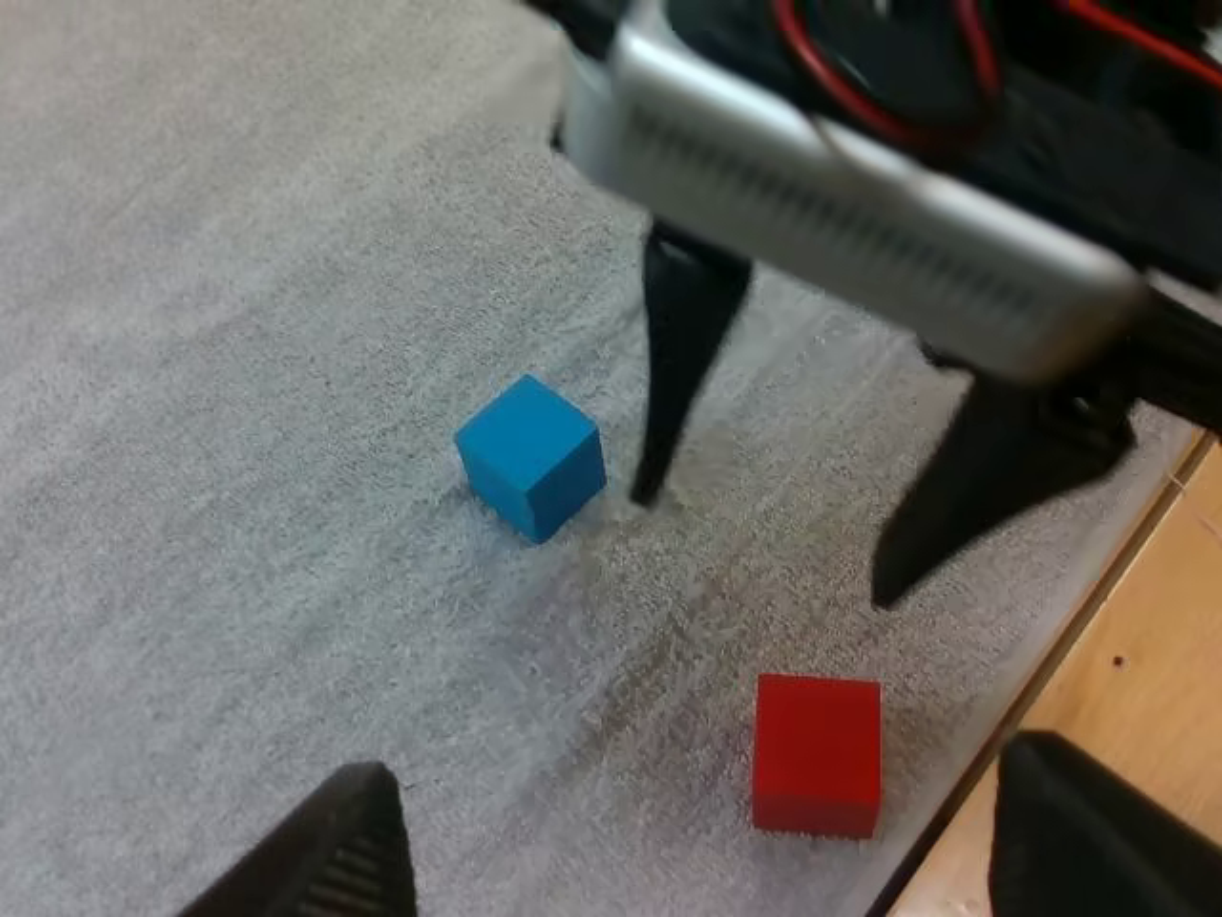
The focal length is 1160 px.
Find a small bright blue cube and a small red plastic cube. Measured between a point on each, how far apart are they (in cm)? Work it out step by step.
Small bright blue cube: pixel (531, 449), depth ≈ 42.2 cm
Small red plastic cube: pixel (816, 774), depth ≈ 33.1 cm
Gap across the image ≈ 13.0 cm
Depth gap = 42.2 − 33.1 = 9.1 cm
Total distance = √(gap across the image² + depth gap²) = √(13.0² + 9.1²) = 15.9 cm
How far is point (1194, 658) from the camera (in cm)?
40.3
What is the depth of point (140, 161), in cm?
58.2
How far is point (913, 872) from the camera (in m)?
0.375
